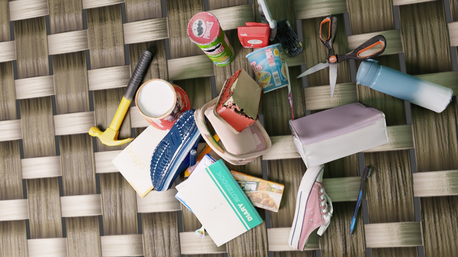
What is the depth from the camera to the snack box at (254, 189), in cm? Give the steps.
Edge pixels: (230, 172), (284, 187)
Real size parallel to the image plane: about 15.2 cm
Size in the image = sqrt((284 - 230)^2 + (187 - 172)^2) = 56 px
Focal length: about 330 px
Distance from the camera = focal length * real size / size in the image = 330 * 15.2 / 56 = 89.6 cm
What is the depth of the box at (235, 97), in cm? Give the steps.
Edge pixels: (220, 120), (258, 83)
Real size parallel to the image plane: about 12.7 cm
Size in the image = sqrt((258 - 220)^2 + (120 - 83)^2) = 53 px
Distance from the camera = focal length * real size / size in the image = 330 * 12.7 / 53 = 79.1 cm
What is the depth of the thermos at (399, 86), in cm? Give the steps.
Edge pixels: (357, 69), (450, 102)
Real size parallel to the image plane: about 24.5 cm
Size in the image = sqrt((450 - 357)^2 + (102 - 69)^2) = 99 px
Distance from the camera = focal length * real size / size in the image = 330 * 24.5 / 99 = 81.7 cm
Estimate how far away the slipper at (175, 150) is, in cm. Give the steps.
Edge pixels: (194, 109), (155, 190)
Real size parallel to the image plane: about 24.2 cm
Size in the image = sqrt((194 - 155)^2 + (190 - 109)^2) = 90 px
Distance from the camera = focal length * real size / size in the image = 330 * 24.2 / 90 = 88.7 cm
